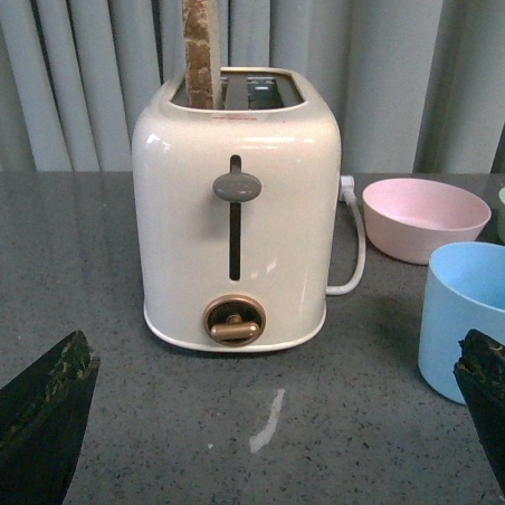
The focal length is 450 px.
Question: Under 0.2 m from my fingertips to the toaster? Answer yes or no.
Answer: yes

